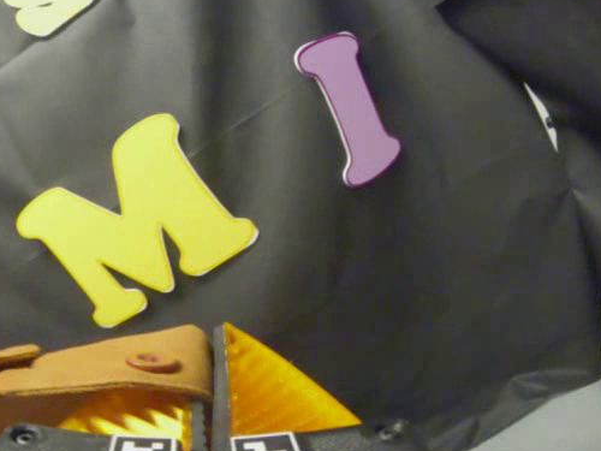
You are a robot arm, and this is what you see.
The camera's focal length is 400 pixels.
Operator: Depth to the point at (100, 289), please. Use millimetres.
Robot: 583 millimetres
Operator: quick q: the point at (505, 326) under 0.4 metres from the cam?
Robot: No
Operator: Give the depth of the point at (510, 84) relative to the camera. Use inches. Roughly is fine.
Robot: 25 inches
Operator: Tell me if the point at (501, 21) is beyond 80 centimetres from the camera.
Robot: No
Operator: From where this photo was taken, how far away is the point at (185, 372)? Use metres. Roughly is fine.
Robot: 0.10 metres
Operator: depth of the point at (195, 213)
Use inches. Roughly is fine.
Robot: 23 inches
